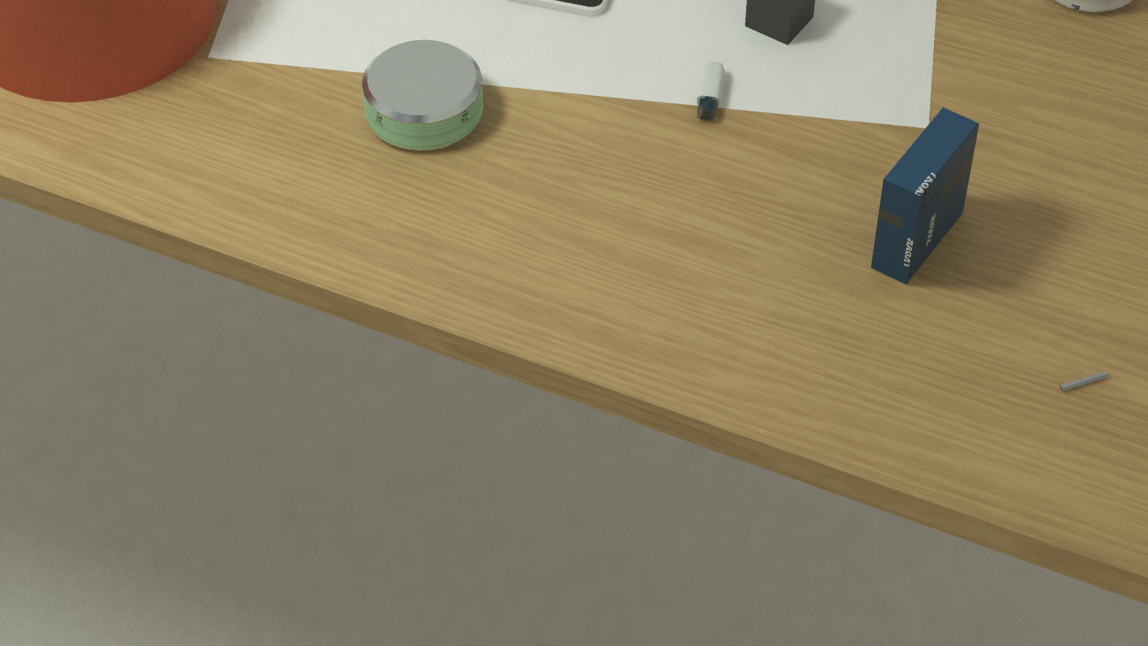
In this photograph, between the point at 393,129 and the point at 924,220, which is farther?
the point at 393,129

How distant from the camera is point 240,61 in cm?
168.4

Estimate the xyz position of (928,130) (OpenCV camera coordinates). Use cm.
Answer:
(23.3, -12.7, 151.1)

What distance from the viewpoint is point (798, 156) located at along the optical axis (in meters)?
1.62

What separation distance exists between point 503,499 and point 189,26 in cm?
76.8

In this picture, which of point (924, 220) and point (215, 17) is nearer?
point (924, 220)

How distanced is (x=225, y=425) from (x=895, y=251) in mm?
1021

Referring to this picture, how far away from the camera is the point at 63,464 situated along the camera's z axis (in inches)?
91.52

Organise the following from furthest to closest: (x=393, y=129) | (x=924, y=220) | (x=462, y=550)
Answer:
1. (x=462, y=550)
2. (x=393, y=129)
3. (x=924, y=220)

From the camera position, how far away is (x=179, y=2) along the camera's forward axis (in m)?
1.64

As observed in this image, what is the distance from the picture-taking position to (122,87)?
1.66m

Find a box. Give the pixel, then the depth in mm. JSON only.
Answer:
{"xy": [924, 195], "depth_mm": 1482}

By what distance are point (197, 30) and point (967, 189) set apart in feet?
1.87

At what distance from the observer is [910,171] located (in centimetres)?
148.7

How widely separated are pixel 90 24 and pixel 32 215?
3.234ft

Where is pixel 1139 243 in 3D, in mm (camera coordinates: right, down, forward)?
(385, -54, 1564)

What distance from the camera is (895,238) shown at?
1.52 meters

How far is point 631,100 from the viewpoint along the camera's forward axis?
1657 millimetres
